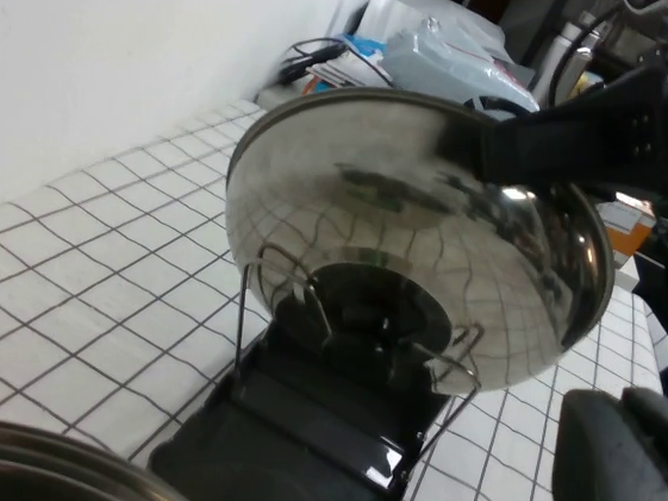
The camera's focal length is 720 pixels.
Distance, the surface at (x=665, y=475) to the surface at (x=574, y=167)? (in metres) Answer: around 0.224 m
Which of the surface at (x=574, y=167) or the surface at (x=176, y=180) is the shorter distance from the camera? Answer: the surface at (x=574, y=167)
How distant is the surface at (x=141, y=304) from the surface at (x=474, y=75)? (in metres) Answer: around 0.708 m
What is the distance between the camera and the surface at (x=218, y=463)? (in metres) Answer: around 0.464 m
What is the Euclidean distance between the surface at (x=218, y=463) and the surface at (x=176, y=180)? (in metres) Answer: around 0.433 m
